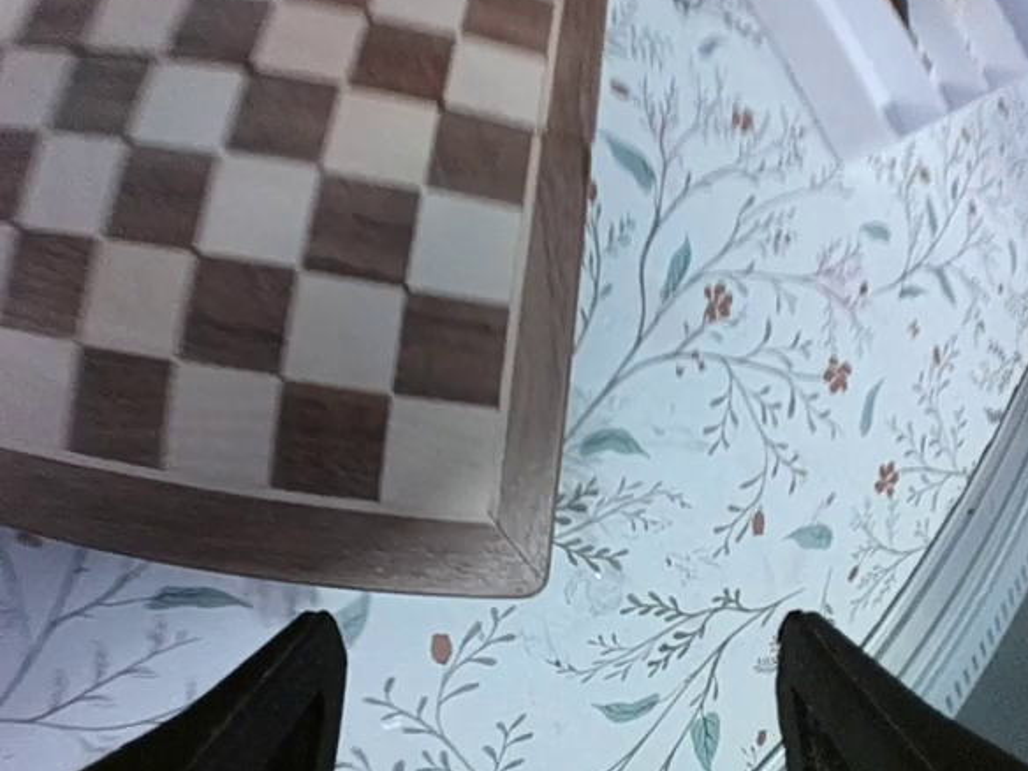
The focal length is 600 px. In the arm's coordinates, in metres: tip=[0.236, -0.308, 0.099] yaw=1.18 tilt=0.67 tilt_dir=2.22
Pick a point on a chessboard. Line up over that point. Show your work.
Chessboard: at (294, 152)
Where the gripper would land: (464, 559)
Gap right in the picture ≈ -0.052 m
Gap up in the picture ≈ 0.113 m
Picture right, in the arm's axes = (cos(yaw), sin(yaw)) = (cos(1.18), sin(1.18)) = (0.381, 0.925)
Picture up, in the arm's axes = (-sin(yaw), cos(yaw)) = (-0.925, 0.381)
Move = gap right × picture right + gap up × picture up = -0.052 × (0.381, 0.925) + 0.113 × (-0.925, 0.381) = (-0.124, -0.005) m
Goal = tip + move = (0.236, -0.308) + (-0.124, -0.005) = (0.112, -0.313) m
Length of the move = √((-0.124)² + (-0.005)²) = 0.124 m
Lined up already (within 0.02 m)? 0.124 ≥ 0.02, so no
